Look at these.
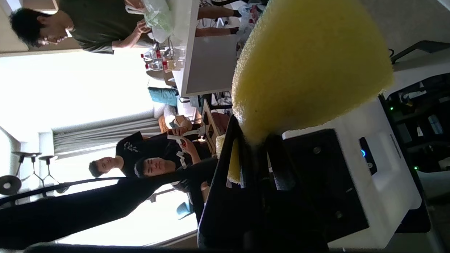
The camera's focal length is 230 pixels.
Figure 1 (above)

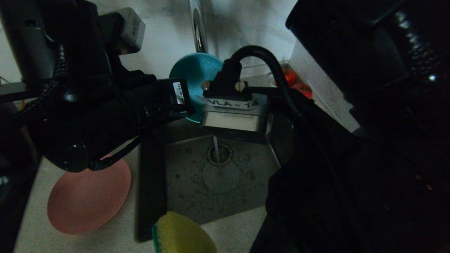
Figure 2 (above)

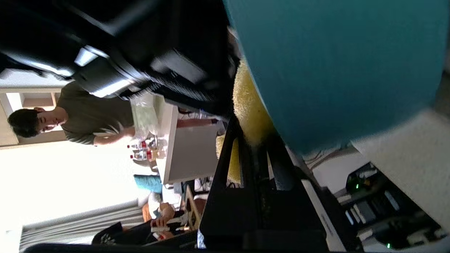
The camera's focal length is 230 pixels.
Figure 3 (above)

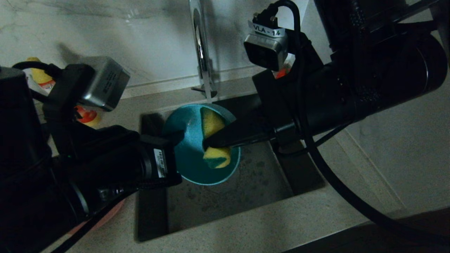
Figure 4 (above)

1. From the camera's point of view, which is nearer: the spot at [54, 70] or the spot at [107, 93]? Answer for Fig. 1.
spot at [54, 70]
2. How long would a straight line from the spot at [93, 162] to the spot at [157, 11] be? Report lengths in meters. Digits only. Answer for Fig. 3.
3.7
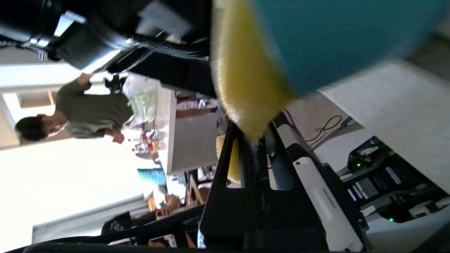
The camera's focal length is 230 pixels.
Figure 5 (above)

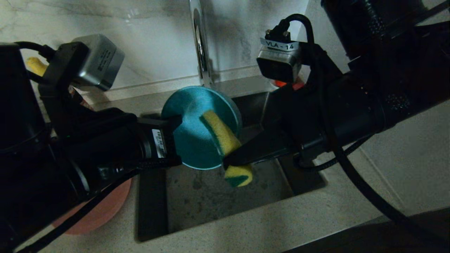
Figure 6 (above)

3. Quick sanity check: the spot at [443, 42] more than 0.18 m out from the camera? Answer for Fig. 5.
Yes.
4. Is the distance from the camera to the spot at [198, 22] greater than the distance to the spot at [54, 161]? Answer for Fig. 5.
No.
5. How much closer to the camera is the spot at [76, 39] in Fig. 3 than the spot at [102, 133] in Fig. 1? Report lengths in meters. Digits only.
3.6
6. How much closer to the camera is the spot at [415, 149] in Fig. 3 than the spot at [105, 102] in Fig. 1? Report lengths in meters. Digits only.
3.3
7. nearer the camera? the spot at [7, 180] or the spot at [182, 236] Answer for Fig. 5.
spot at [182, 236]
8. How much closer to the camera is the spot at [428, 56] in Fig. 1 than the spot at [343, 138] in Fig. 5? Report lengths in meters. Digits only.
0.3
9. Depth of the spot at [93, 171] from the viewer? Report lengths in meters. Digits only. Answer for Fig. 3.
3.4
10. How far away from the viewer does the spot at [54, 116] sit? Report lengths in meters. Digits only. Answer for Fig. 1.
3.4
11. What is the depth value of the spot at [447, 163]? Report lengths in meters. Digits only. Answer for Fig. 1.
0.9
